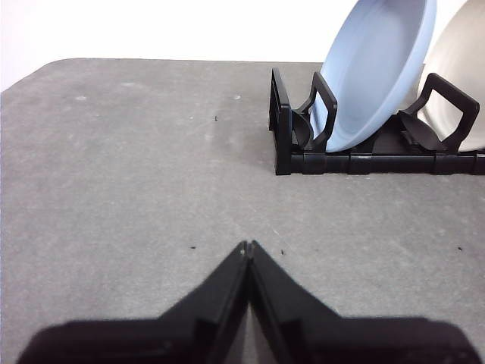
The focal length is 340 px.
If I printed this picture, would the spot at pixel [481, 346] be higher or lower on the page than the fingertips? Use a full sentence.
The spot at pixel [481, 346] is lower in the picture.
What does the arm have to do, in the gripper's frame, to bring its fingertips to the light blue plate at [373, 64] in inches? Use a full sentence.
Measured from the fingertips in the gripper frame, the light blue plate lies 5.4 inches to the right, 2.3 inches up and 11.8 inches forward.
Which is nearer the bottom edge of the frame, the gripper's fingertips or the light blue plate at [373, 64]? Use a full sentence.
The gripper's fingertips are closer to the bottom edge than the light blue plate at [373, 64].
